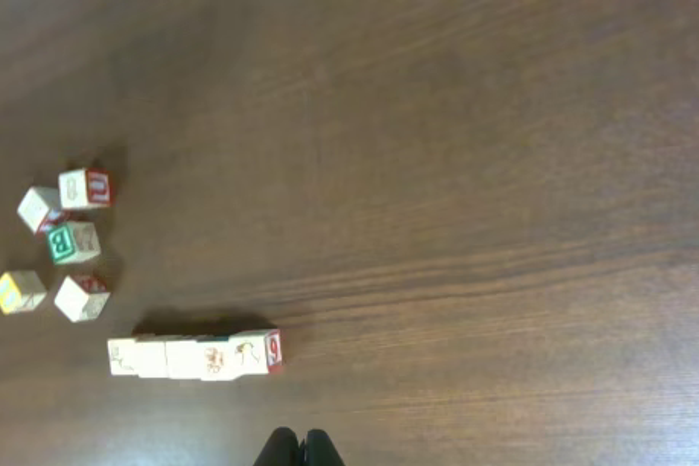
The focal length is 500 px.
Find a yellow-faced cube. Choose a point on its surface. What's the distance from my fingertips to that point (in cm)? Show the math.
Where the fingertips would meet: at (296, 454), depth ≈ 9.5 cm
Yellow-faced cube: at (19, 291), depth ≈ 46.3 cm
Forward = object depth - fingertip depth = 46.3 - 9.5 = 36.8 cm
Right of the fingertips ≈ -26.2 cm
Down from the fingertips ≈ -1.7 cm
Distance = sqrt(forward^2 + right^2 + down^2) = sqrt(36.8^2 + (-26.2)^2 + (-1.7)^2) = 45.2 cm
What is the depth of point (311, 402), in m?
0.389
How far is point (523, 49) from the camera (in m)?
0.321
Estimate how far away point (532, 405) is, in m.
0.329
